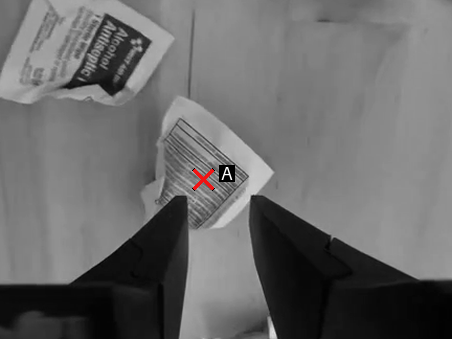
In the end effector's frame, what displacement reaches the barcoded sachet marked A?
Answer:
Measured from the fingertips in the gripper frame, the barcoded sachet marked A lies 7 mm to the left, 4 mm up and 19 mm forward.
